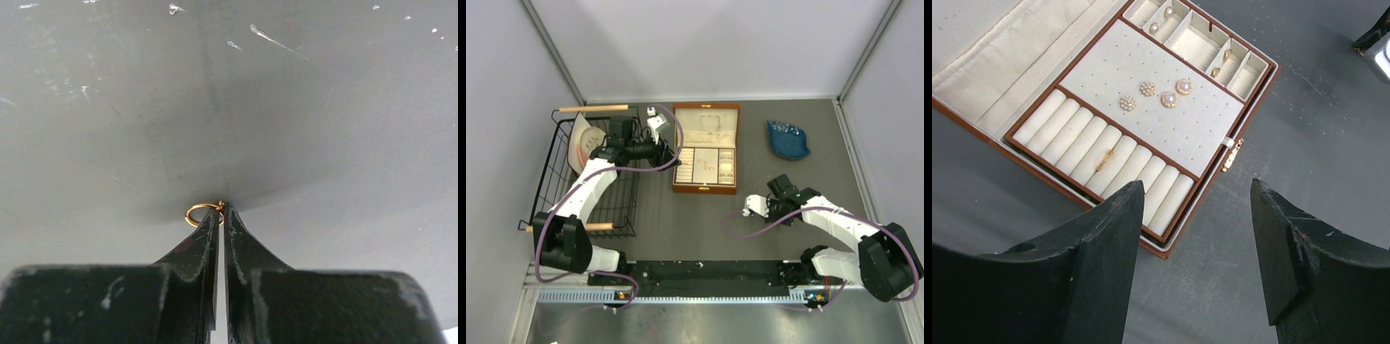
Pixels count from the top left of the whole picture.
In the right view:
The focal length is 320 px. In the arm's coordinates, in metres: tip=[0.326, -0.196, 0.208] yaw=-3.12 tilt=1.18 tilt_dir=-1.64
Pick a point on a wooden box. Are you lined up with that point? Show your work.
Wooden box: pixel (976, 24)
Spot straight below the gripper: (1164, 215)
Error right in the image: about -0.139 m
Error up in the image: about 0.119 m
Image right, in the arm's axes = (cos(yaw), sin(yaw)) = (cos(-3.12), sin(-3.12)) = (-1.000, -0.022)
Image up, in the arm's axes = (-sin(yaw), cos(yaw)) = (0.022, -1.000)
Move = error right * image right + error up * image up = -0.139 * (-1.000, -0.022) + 0.119 * (0.022, -1.000) = (0.142, -0.116) m
Goal = tip + move = (0.326, -0.196) + (0.142, -0.116) = (0.468, -0.312) m
Length of the move = sqrt(0.142^2 + (-0.116)^2) = 0.183 m
Lined up (within 0.02 m)? 0.183 >= 0.02, so no
